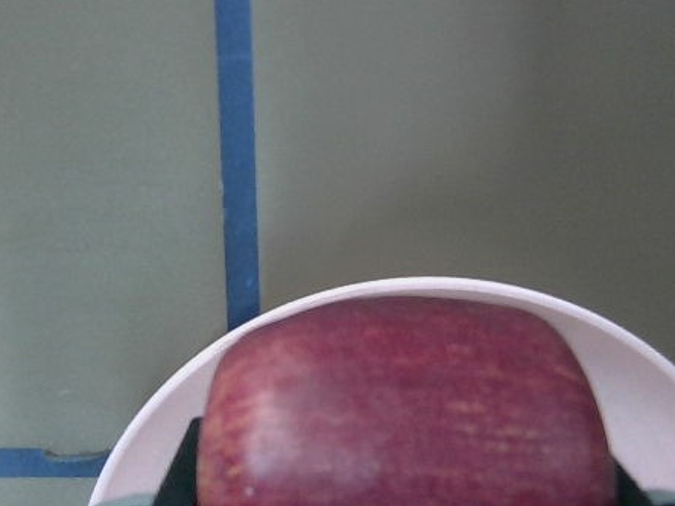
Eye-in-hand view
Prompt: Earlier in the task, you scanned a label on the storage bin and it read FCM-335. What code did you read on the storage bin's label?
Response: FCM-335

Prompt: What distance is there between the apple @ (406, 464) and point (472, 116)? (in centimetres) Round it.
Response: Somewhere around 12 centimeters.

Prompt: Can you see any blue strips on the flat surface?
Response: Yes, there are blue strips on the surface.

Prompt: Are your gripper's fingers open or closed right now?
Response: Open, fingers spread apart

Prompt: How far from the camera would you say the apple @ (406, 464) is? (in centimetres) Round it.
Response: The apple @ (406, 464) sits about 11 centimeters away.

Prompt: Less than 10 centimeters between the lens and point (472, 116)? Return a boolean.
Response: False

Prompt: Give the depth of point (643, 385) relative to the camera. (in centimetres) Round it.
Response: Point (643, 385) sits about 19 centimeters away.

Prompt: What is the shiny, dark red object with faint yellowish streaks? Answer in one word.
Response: Apple

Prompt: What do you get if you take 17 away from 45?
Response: 28

